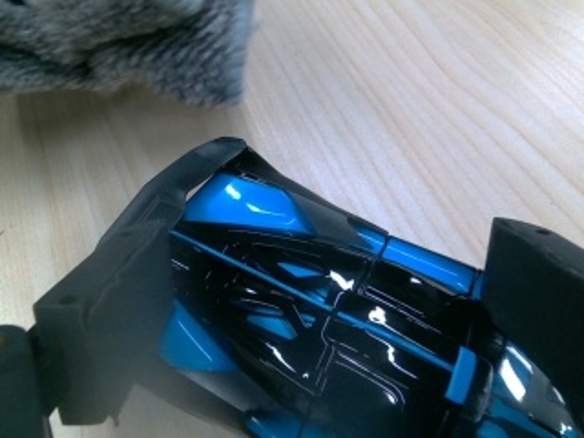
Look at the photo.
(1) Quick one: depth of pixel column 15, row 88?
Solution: 13 centimetres or so.
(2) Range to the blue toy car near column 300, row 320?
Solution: About 9 centimetres.
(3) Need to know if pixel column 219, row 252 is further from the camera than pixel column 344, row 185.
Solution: No.
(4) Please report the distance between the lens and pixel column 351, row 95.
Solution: Its depth is about 17 centimetres.
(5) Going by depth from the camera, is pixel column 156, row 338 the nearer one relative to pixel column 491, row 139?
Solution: Yes.
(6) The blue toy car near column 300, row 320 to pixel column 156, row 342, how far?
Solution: The distance is about 3 centimetres.
